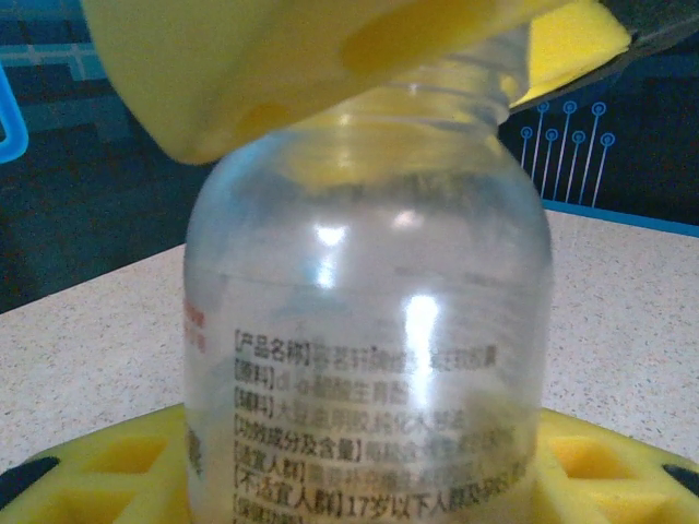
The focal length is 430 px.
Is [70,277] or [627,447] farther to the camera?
[70,277]

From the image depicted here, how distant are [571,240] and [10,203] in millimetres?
602

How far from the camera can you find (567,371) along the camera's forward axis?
1.010 ft

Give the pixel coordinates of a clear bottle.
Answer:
[371, 329]

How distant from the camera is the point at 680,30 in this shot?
2.73 inches

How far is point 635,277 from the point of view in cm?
41.9

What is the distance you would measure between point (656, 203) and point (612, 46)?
610 millimetres

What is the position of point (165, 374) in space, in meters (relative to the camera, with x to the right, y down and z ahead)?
(-0.143, 0.089, 0.330)

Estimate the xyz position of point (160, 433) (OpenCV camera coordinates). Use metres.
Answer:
(-0.032, 0.029, 0.071)

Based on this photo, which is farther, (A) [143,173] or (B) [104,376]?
(A) [143,173]

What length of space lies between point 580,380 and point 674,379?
0.06m

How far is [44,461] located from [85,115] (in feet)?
1.56

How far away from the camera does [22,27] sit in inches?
15.14

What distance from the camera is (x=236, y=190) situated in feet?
0.18

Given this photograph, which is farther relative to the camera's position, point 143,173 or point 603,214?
point 603,214

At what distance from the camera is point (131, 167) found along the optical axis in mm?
485

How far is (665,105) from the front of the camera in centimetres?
51.5

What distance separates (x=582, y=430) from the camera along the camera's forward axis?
72 mm
